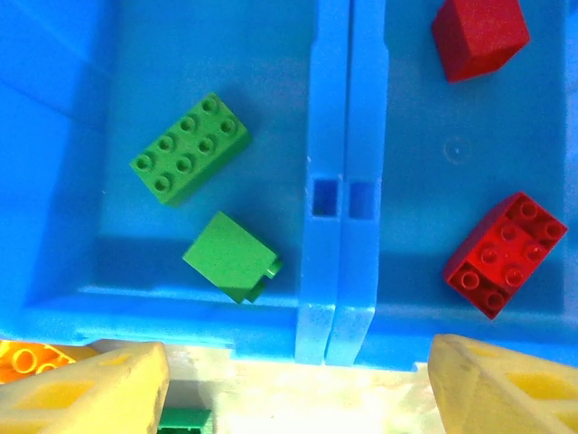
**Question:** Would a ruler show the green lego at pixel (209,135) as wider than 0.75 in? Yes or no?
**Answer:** Yes.

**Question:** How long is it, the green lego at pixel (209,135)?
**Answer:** 2.4 in.

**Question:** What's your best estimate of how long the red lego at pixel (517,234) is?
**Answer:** 2.4 in.

